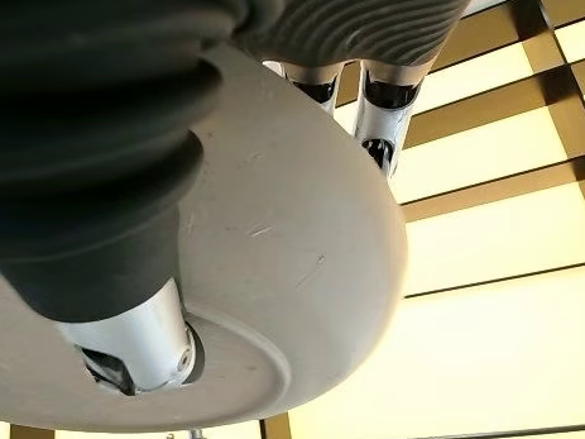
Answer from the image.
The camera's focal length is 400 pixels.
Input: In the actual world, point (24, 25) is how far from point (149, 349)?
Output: 63 mm.
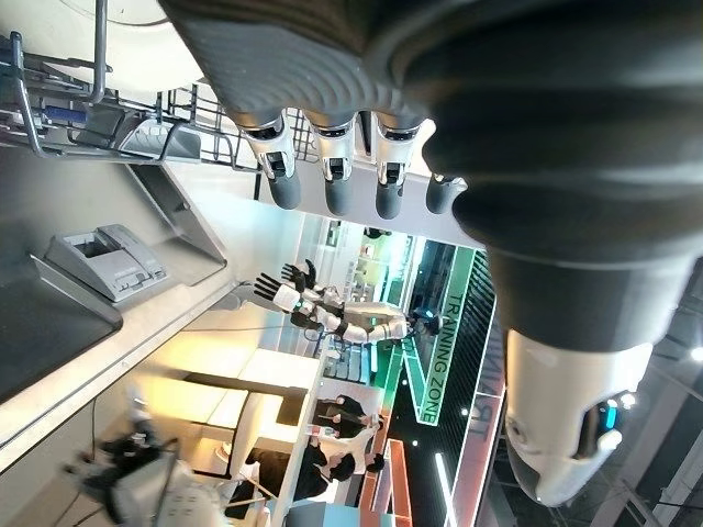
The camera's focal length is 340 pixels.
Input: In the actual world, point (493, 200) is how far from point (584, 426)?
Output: 56 mm.
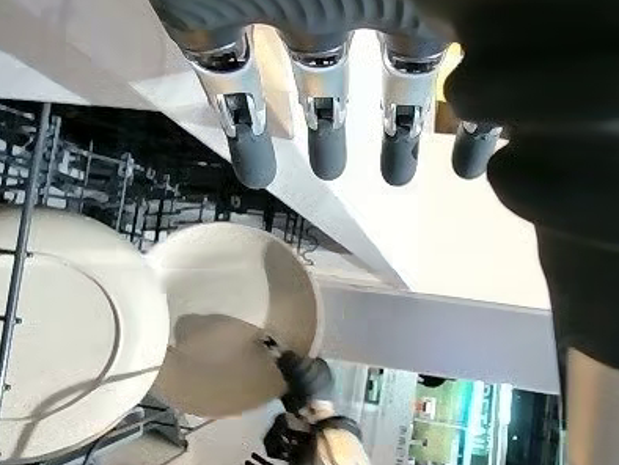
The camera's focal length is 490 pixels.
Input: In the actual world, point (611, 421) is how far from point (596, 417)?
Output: 3 mm.
